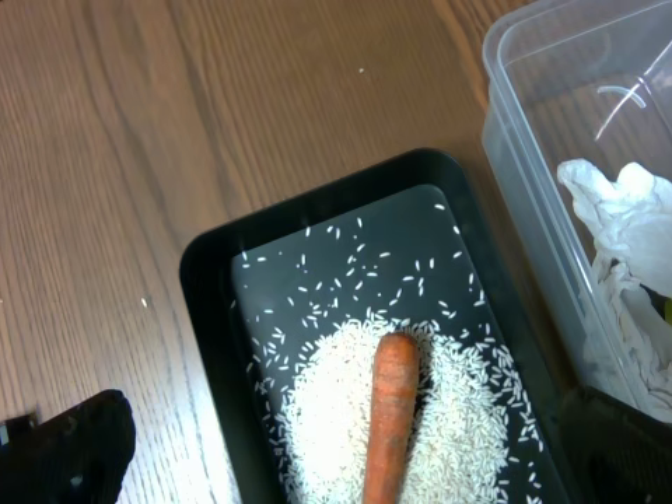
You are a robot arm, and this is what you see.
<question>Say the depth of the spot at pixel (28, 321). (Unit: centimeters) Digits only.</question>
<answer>34.9</answer>
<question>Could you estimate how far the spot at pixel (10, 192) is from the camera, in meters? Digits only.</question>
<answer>0.369</answer>
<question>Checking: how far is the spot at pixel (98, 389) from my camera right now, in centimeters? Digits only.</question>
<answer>33.0</answer>
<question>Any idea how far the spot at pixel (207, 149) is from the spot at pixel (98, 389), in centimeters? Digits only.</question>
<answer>19.4</answer>
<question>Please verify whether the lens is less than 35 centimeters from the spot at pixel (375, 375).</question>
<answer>Yes</answer>
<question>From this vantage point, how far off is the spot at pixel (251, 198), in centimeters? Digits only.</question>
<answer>33.2</answer>
